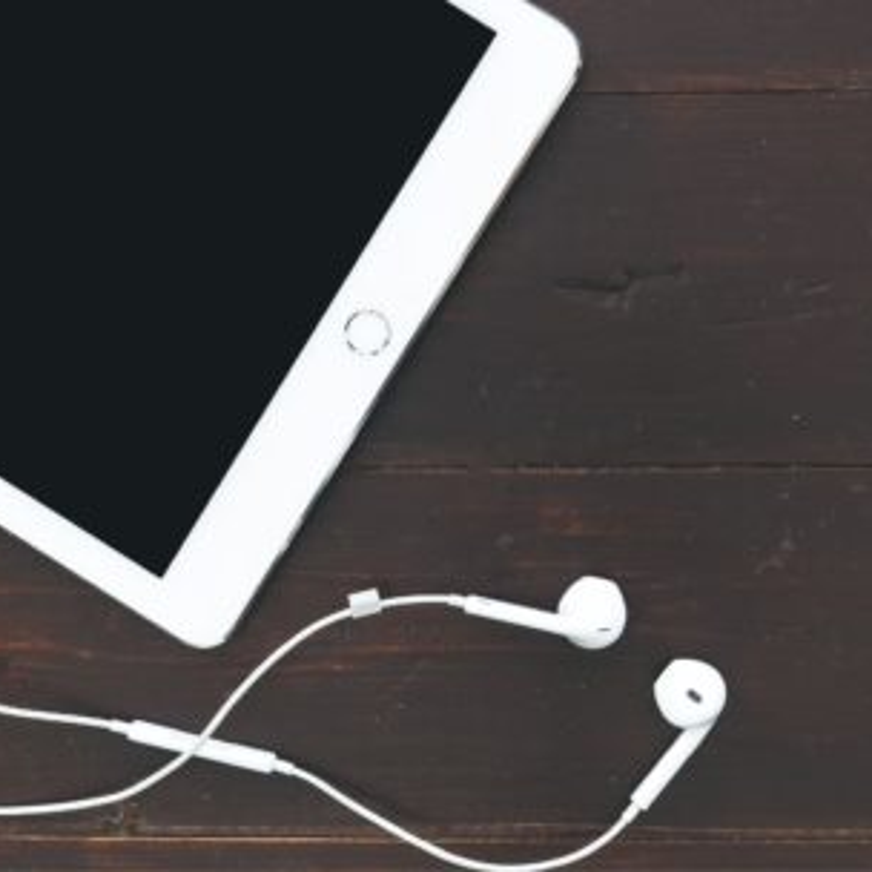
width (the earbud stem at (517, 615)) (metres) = 0.004
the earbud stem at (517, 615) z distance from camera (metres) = 0.484
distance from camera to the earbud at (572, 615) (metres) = 0.492
